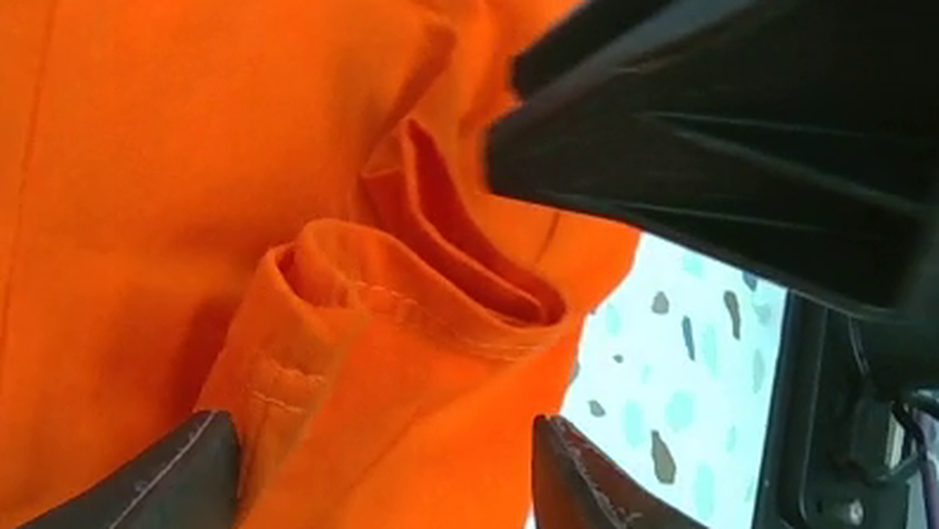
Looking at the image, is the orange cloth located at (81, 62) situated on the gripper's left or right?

left

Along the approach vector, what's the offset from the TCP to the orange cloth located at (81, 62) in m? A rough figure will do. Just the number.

0.06

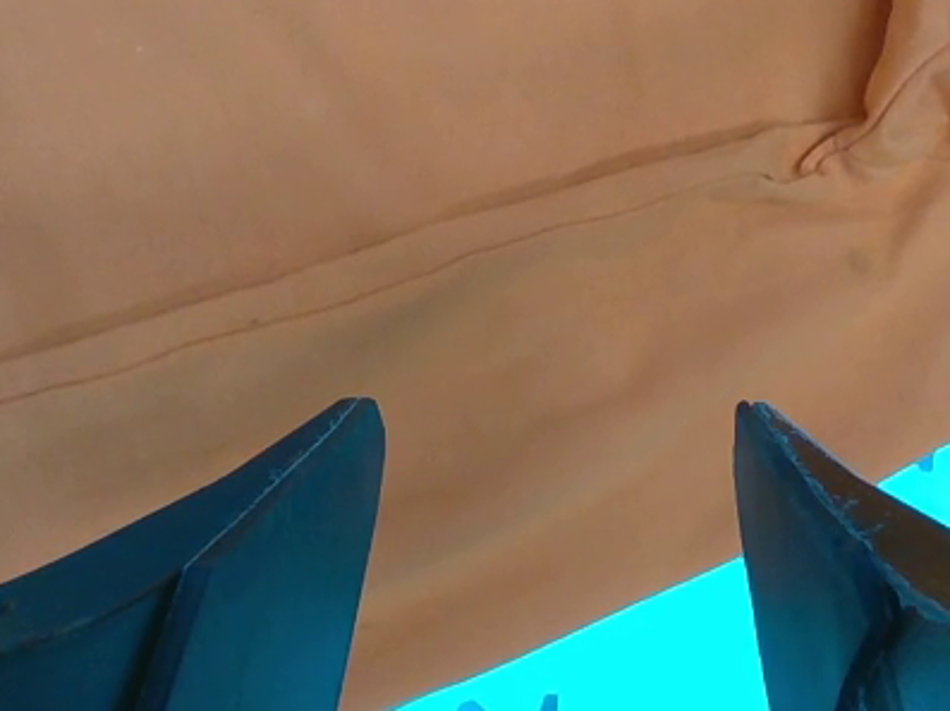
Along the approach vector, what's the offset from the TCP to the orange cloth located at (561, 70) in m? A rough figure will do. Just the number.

0.10

